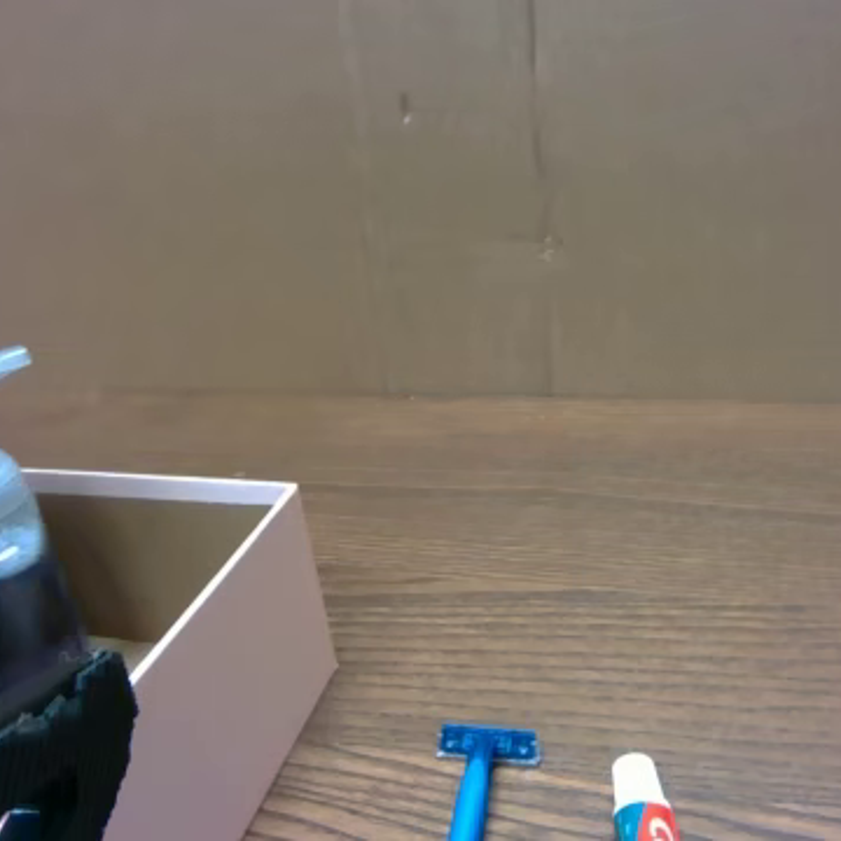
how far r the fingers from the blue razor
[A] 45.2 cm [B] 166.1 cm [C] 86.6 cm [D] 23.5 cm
[D] 23.5 cm
